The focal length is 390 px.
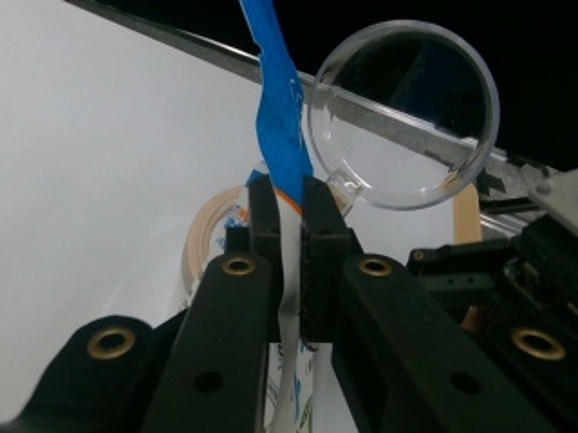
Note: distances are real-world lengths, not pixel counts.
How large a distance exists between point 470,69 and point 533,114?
0.94m

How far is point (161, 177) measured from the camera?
11.59 inches

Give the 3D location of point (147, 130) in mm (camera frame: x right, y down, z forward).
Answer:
(-117, -71, 316)

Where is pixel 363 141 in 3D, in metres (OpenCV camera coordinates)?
(0.035, -0.036, 0.191)

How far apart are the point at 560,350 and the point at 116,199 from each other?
26.7 centimetres

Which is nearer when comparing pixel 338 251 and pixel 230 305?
pixel 230 305

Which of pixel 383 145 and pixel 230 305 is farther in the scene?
pixel 383 145

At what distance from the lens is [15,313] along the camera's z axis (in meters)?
0.21

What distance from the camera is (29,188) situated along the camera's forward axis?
0.830 feet

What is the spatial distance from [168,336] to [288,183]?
0.06 metres

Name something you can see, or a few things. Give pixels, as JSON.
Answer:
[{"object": "pouch", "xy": [279, 116]}]

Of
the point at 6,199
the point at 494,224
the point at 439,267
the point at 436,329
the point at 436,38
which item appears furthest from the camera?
the point at 494,224

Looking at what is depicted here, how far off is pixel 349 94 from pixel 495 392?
153 mm

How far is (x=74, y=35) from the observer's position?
1.152 ft

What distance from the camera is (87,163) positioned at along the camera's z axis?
0.28 m

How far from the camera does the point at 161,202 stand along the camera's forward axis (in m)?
0.28

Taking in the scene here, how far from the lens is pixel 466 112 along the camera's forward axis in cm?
16.5

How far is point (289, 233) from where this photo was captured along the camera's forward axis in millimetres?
99
